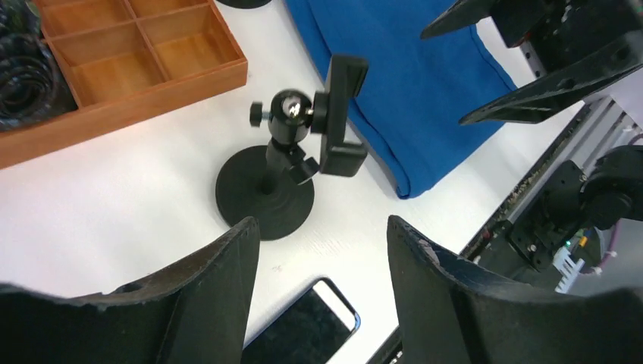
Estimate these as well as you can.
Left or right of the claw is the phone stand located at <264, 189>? left
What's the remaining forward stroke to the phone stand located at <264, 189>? 14.6 cm
